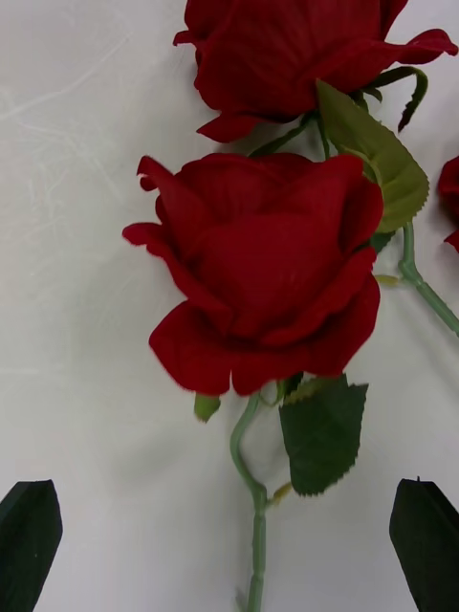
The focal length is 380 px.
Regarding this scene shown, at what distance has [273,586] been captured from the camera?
0.179 metres

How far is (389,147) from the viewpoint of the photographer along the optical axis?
131 mm

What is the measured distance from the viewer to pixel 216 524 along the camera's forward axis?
17.2 centimetres

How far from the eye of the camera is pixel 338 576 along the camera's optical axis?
186 millimetres

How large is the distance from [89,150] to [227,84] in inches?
2.50

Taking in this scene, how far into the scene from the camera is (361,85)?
13.2cm

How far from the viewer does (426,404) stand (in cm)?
19.1

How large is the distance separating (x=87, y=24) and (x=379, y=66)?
0.117 m

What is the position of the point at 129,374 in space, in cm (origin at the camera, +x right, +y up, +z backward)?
(-4.2, -2.9, -16.1)

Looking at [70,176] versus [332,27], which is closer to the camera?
[332,27]

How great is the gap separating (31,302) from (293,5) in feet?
0.458

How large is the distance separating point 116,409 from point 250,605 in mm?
115

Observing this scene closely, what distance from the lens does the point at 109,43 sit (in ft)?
0.505

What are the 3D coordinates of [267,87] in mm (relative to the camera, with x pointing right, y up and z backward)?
(14, 76, -129)

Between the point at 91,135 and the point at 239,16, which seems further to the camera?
the point at 91,135

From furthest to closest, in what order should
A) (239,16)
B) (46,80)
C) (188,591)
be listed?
(188,591), (46,80), (239,16)

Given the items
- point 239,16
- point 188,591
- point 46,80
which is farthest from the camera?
point 188,591

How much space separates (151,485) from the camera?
0.165 m

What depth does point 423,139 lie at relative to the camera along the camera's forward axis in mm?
184

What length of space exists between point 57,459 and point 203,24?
17.5cm

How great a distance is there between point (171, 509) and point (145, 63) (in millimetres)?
195

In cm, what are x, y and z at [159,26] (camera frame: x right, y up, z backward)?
(-2.9, 11.9, -15.8)

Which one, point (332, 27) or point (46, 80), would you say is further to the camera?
point (46, 80)
